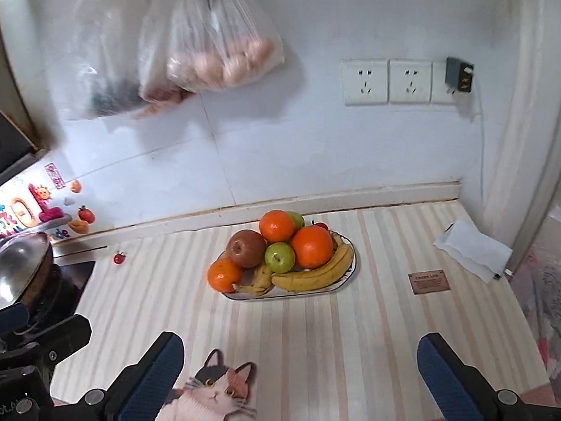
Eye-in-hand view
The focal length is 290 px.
Question: Turning the camera which way, right or left, would fail to move the small brown label at (x=428, y=282) toward the centre of the frame? Answer in JSON.
Answer: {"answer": "left"}

Question: Going sideways from the left border of the picture to the small brown label at (x=428, y=282), would the path cross the green apple at (x=279, y=257)'s horizontal position? Answer in JSON.
Answer: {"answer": "yes"}

